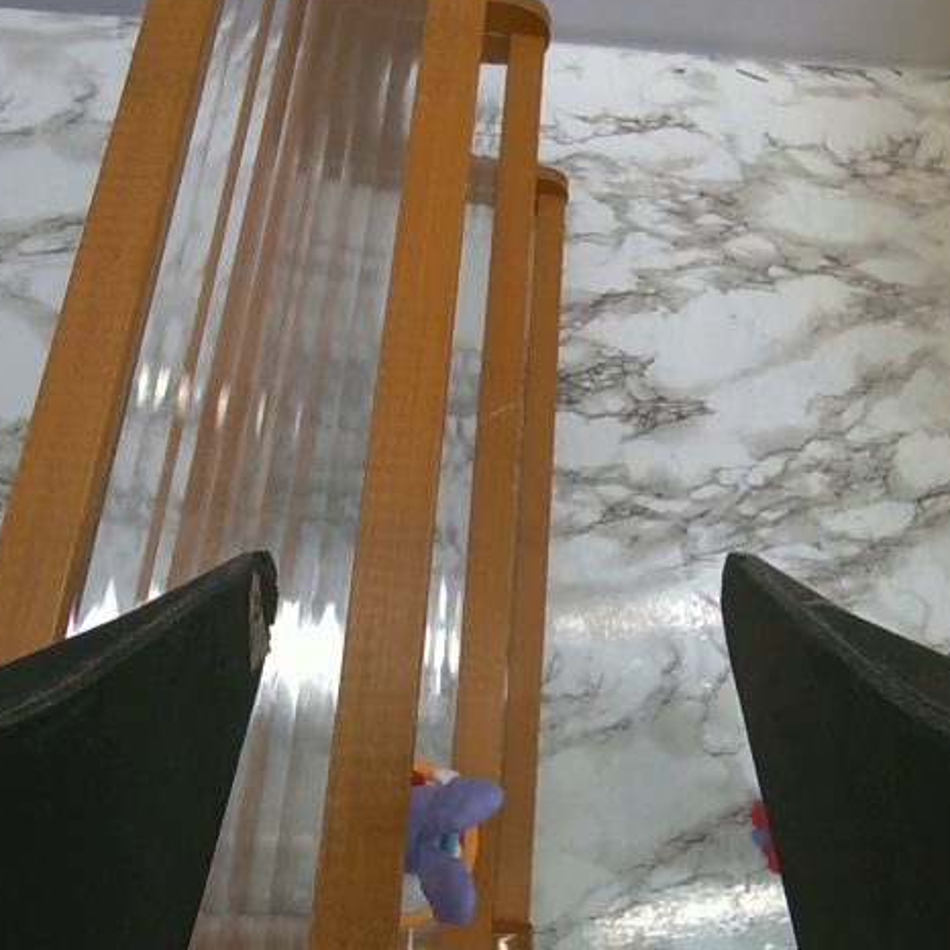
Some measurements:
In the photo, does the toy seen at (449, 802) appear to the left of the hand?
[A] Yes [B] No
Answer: [A] Yes
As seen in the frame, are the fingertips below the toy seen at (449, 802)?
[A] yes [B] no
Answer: [B] no
